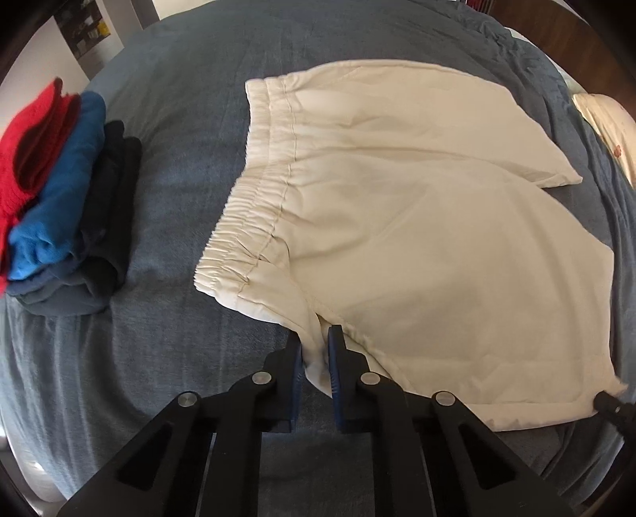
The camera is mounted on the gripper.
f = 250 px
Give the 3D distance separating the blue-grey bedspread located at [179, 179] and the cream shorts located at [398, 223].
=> about 18.8 cm
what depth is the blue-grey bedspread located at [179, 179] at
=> about 18.6 cm
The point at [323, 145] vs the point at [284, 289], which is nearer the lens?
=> the point at [284, 289]
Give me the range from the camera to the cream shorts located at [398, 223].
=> about 14.6 cm
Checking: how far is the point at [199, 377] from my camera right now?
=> about 13.4 cm
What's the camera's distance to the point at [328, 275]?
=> about 14.1 cm
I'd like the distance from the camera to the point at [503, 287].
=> about 12.9 cm
